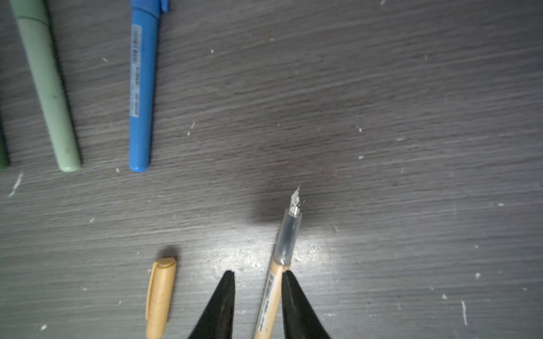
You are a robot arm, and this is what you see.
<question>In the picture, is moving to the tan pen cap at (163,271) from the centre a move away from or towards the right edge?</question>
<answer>away from</answer>
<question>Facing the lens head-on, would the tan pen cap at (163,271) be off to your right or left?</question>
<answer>right</answer>
